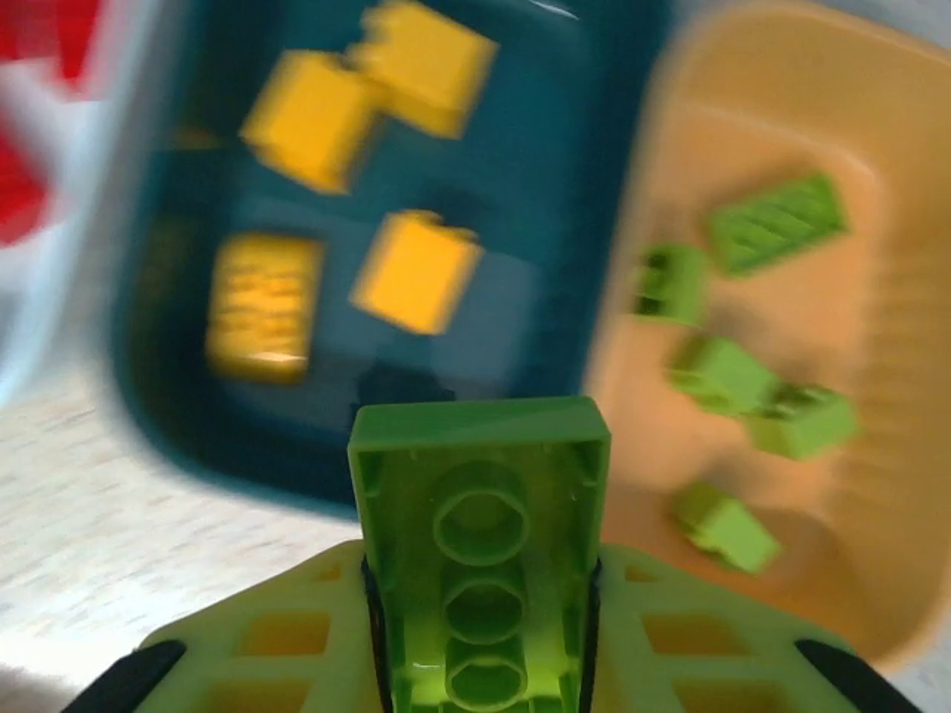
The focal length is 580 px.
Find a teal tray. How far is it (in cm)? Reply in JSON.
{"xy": [532, 177], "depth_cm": 26.5}
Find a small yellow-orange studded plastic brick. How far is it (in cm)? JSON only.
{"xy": [421, 263], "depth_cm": 22.7}
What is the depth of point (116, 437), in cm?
24.7
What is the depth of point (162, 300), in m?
0.202
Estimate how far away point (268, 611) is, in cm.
7.0
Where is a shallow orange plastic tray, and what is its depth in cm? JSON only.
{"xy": [777, 89], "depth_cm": 24.5}
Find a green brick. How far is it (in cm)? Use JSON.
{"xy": [480, 493], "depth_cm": 7.5}
